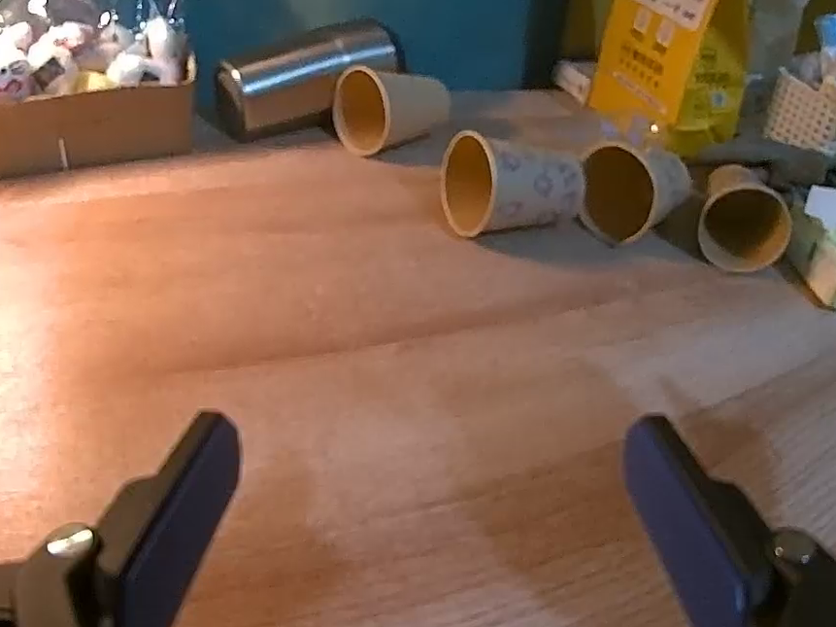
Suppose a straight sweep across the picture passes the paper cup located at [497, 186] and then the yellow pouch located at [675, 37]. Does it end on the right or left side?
right
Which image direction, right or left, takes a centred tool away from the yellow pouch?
left
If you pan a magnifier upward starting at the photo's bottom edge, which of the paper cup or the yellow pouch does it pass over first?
the paper cup
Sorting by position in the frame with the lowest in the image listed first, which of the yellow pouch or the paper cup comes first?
the paper cup
